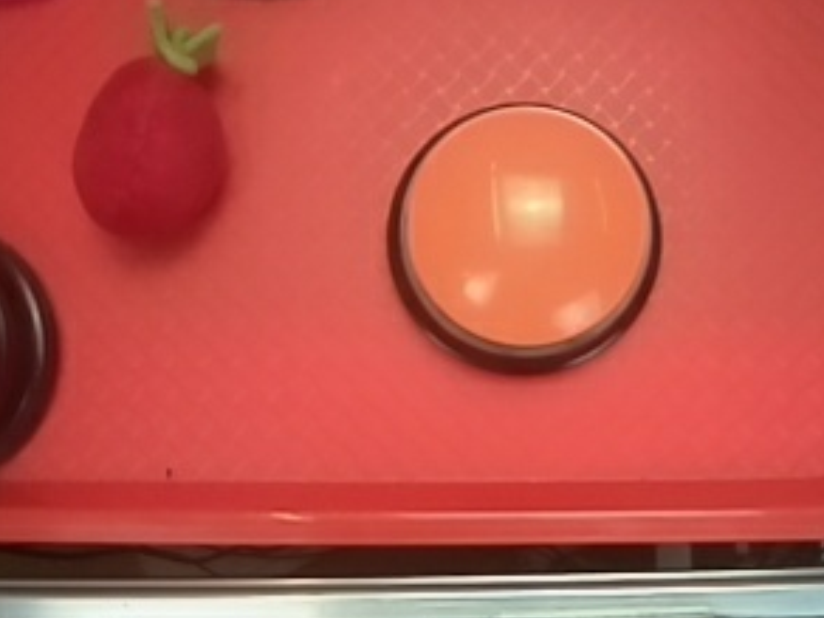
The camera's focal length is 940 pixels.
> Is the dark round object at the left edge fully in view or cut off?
It is cut off by the left edge of the photo.
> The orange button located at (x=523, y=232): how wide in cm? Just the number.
8
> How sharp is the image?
Slightly soft and blurry.
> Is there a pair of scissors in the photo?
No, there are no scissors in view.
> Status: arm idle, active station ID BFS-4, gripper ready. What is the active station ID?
The active station ID is BFS-4.
